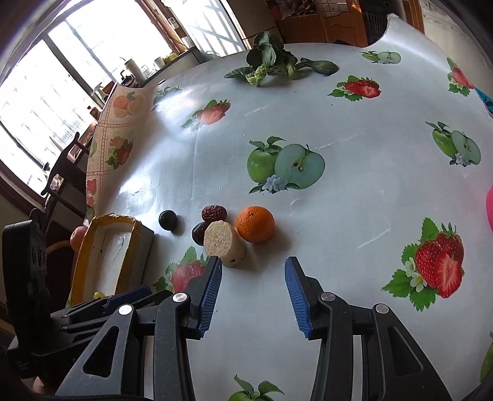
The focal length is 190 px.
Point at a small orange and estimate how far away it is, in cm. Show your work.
Location: (255, 223)
Endpoints: (236, 224), (274, 224)
Size in the image = 274 - 236 = 38 px
Physical size ≈ 3.5 cm
Distance = focal length * physical size / size in the image = 190 * 3.5 / 38 = 17.5 cm
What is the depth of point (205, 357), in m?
0.143
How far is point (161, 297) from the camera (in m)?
0.140
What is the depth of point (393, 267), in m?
0.119
